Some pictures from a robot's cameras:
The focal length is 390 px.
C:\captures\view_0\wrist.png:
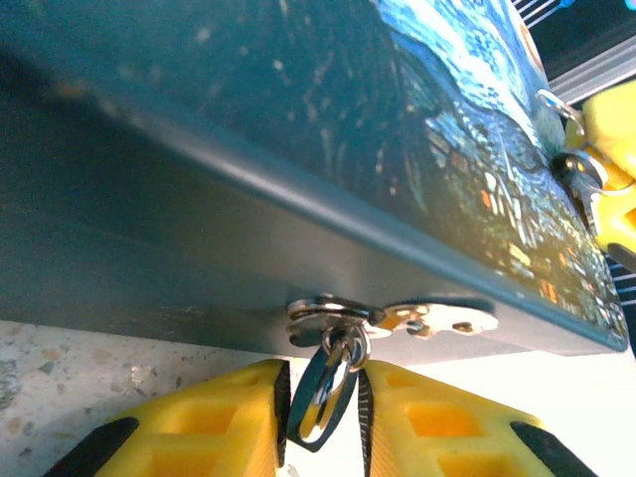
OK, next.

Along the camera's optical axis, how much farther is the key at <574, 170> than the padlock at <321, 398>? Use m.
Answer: 0.026
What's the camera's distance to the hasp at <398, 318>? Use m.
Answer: 0.062
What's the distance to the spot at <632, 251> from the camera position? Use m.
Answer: 0.109
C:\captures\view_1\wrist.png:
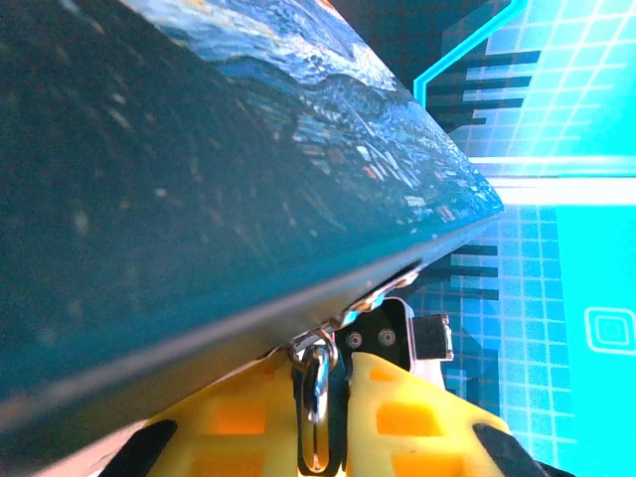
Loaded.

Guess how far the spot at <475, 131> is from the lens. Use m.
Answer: 0.641
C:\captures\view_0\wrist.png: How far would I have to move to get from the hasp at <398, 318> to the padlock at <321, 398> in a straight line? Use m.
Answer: 0.024
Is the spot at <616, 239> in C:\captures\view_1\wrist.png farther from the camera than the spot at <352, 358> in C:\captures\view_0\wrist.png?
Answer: yes
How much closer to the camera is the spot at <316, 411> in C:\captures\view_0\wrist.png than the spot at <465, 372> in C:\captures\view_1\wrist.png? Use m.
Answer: 0.599
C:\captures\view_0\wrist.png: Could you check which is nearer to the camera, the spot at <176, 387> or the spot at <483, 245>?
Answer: spot at <483, 245>
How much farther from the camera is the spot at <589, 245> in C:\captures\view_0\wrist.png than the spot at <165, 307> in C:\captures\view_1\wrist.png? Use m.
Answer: 0.059
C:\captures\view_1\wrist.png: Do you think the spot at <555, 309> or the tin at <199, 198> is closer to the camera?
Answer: tin at <199, 198>
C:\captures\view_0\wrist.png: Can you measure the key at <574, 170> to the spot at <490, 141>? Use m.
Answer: 0.048
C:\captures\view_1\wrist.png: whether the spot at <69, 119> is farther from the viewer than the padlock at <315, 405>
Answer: no
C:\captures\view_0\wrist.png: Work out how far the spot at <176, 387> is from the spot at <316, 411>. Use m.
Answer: 0.037
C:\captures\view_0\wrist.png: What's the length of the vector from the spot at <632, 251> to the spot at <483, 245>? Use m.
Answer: 0.087
